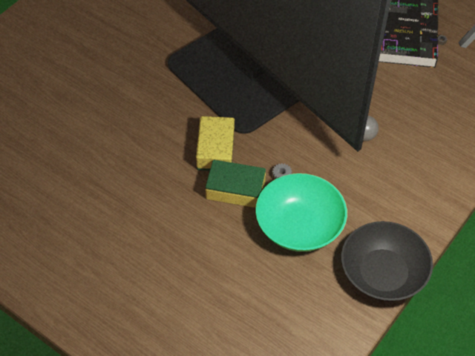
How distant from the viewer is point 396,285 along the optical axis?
1.367 m

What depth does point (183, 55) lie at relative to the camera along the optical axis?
162.2cm

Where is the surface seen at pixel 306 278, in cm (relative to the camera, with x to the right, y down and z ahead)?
(10.3, 15.1, 137.7)

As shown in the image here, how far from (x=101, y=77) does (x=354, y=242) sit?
542 millimetres

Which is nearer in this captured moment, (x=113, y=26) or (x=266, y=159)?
(x=266, y=159)

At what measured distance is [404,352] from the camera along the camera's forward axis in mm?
2256

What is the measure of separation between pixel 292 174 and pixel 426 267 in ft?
0.821

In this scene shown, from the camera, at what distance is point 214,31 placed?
1.656m

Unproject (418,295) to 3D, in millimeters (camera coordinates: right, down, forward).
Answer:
(464, 301, 2347)

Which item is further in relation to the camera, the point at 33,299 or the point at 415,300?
the point at 415,300

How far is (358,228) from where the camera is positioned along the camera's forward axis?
1.388 meters

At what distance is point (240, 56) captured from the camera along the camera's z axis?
1.576m

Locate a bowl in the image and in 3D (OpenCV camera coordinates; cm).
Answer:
(301, 212), at (10.1, 5.4, 144.1)

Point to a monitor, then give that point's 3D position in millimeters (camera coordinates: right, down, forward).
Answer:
[292, 51], at (85, -194, 1406)

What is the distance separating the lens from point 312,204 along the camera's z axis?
4.747 feet

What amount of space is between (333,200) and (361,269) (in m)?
0.119

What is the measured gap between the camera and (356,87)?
4.323 ft

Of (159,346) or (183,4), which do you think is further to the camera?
(183,4)

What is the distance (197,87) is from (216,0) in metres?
0.157
